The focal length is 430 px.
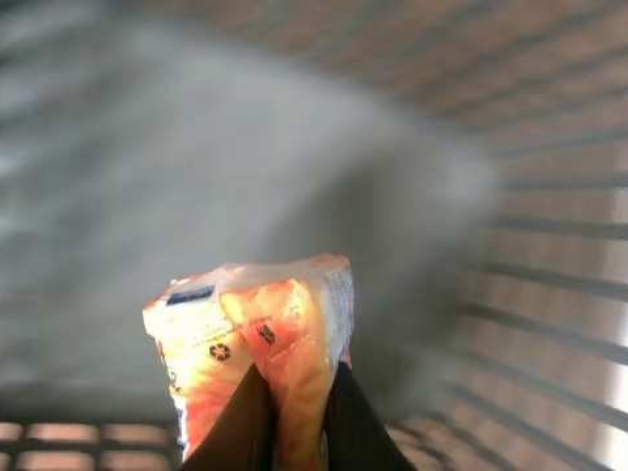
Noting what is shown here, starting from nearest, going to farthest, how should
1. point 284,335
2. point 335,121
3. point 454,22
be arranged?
point 284,335 → point 454,22 → point 335,121

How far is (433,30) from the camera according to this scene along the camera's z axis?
22.5 cm

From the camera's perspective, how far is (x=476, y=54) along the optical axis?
0.238m

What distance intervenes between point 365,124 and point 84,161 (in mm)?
189

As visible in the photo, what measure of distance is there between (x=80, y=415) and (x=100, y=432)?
0.061 ft

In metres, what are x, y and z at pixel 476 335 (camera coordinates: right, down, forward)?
(0.126, 0.078, 0.335)

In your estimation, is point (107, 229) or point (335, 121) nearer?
point (107, 229)

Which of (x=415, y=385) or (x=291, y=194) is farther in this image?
(x=415, y=385)

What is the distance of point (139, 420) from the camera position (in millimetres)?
253

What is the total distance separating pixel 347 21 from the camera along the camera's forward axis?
0.736 ft

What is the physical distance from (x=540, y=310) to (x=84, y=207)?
0.994 ft

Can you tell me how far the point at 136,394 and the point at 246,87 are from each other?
20.4 cm

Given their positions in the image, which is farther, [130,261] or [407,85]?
[407,85]

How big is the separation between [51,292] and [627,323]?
1.091ft

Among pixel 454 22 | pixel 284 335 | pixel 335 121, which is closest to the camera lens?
pixel 284 335

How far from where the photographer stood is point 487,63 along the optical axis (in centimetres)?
24.5

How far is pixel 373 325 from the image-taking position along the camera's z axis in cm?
32.6

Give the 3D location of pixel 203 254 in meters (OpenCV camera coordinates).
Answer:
(-0.071, 0.012, 0.267)

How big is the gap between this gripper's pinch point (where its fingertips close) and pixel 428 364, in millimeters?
278

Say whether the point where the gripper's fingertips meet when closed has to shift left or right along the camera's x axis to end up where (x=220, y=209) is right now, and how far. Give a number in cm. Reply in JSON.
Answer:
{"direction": "left", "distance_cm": 5.4}

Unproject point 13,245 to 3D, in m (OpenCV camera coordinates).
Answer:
(-0.163, 0.005, 0.221)

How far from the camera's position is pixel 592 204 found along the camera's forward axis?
11.08 inches

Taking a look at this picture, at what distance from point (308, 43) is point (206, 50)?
0.208 ft

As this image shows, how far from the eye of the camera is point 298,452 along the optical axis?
0.076m

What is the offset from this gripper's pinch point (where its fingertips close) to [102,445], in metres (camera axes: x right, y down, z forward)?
(-0.108, 0.079, 0.126)

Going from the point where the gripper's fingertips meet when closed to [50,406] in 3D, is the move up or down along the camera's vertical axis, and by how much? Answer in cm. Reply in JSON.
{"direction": "down", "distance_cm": 6.4}

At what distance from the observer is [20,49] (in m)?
0.215
